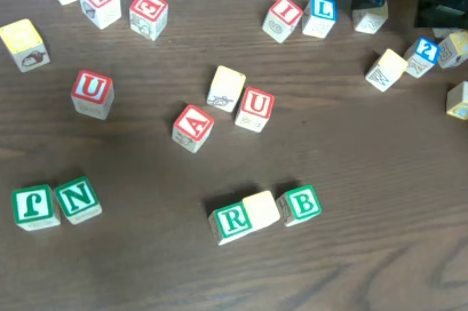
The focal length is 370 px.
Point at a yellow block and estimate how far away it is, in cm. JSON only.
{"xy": [17, 33], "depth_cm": 34.1}
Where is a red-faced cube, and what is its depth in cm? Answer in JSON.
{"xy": [92, 95], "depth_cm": 34.1}
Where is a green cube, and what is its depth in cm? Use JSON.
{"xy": [77, 196], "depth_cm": 31.6}
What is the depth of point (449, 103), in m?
0.464
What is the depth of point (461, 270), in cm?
41.5
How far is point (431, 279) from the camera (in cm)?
40.3
